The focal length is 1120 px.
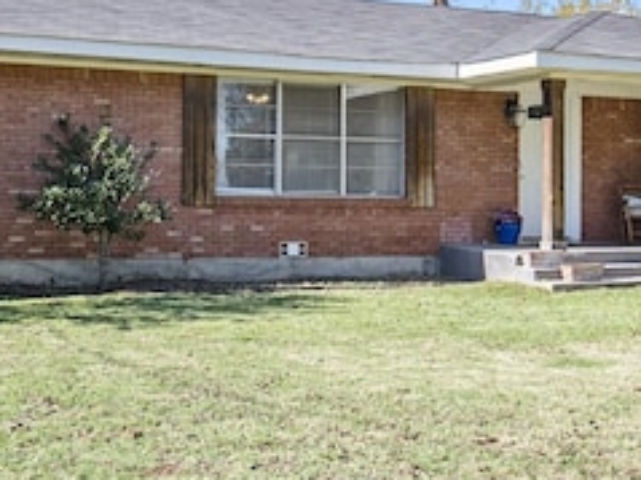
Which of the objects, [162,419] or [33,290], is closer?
[162,419]

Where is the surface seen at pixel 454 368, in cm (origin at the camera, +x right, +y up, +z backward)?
(91, -87, -762)

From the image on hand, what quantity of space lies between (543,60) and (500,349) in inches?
217

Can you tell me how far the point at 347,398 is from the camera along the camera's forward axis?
21.4 ft

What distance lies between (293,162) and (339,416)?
8500 millimetres

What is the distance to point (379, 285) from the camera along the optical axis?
13.3 metres

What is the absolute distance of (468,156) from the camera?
14995mm

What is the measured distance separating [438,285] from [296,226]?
6.57ft

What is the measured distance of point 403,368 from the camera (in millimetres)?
7578

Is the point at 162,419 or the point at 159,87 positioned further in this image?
the point at 159,87

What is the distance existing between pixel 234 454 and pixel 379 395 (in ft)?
5.39

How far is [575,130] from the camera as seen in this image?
51.9 ft

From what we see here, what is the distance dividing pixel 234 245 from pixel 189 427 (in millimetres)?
8239

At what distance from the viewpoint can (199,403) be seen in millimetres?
6268

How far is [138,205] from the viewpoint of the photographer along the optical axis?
12.8 metres

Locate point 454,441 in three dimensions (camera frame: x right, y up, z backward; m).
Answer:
(0.65, -0.98, -5.50)

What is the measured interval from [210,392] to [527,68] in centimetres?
782

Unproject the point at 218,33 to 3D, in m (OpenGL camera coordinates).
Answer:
(-1.27, 2.58, -13.84)

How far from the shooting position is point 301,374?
23.9ft

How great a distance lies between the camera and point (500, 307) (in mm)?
11181
